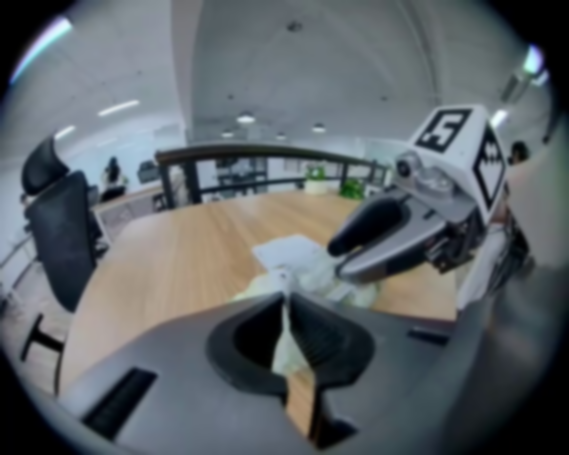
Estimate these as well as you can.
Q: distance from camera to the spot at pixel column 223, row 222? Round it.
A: It's about 39 cm away.
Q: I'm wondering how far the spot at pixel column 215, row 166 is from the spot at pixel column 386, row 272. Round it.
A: Roughly 688 cm.
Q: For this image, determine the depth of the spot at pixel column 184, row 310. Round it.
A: I'd say 14 cm.
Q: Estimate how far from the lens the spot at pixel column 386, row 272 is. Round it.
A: Roughly 8 cm from the viewpoint.
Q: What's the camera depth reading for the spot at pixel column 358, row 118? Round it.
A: I'd estimate 359 cm.
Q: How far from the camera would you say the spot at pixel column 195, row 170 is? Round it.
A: 63 cm.
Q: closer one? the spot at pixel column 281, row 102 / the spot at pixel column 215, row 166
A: The spot at pixel column 281, row 102.
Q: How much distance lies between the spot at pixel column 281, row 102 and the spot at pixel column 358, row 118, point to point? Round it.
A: Looks like 284 cm.
